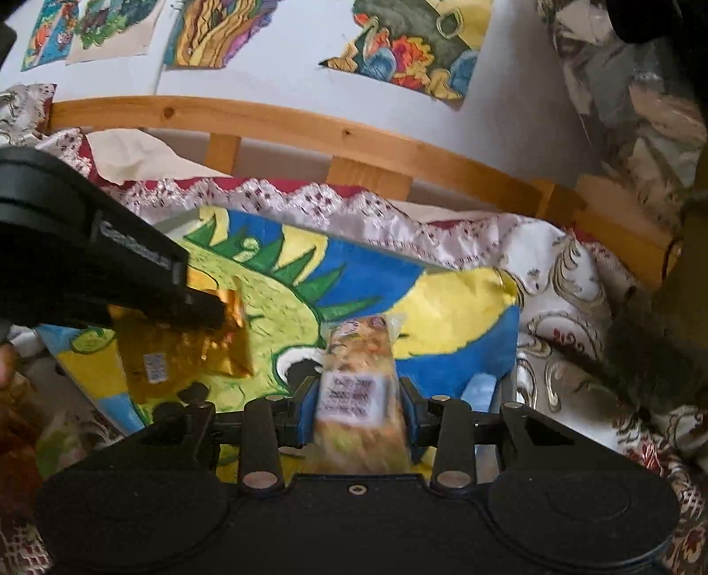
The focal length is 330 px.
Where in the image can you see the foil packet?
[177, 354]

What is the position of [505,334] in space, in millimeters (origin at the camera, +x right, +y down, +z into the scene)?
(103, 20, 213)

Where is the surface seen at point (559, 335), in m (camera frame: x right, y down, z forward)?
(0.152, 0.022, 0.216)

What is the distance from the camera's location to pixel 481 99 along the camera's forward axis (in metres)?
0.433

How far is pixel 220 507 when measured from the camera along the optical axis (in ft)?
0.149

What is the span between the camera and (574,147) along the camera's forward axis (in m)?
0.442

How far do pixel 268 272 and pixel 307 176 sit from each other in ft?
0.681

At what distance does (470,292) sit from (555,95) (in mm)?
454

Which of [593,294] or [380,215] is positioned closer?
[593,294]

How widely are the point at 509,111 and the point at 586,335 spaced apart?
423mm

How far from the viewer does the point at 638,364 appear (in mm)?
139

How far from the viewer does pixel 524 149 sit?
462mm

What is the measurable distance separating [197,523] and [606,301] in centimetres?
30.7

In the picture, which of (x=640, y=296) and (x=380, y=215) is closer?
(x=640, y=296)

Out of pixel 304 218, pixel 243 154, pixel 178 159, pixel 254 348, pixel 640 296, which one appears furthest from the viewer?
pixel 243 154

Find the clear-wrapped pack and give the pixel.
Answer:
(360, 389)

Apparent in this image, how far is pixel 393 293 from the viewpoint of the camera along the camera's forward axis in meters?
0.288

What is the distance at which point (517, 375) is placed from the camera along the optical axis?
177 mm

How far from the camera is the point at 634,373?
143 mm
